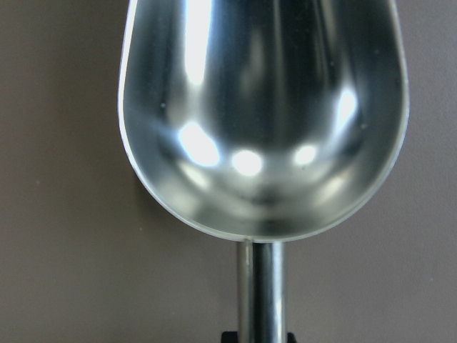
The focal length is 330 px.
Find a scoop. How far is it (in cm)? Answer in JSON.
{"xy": [264, 108], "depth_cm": 13.2}
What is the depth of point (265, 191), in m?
0.13
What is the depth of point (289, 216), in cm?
12.2
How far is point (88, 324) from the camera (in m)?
0.18
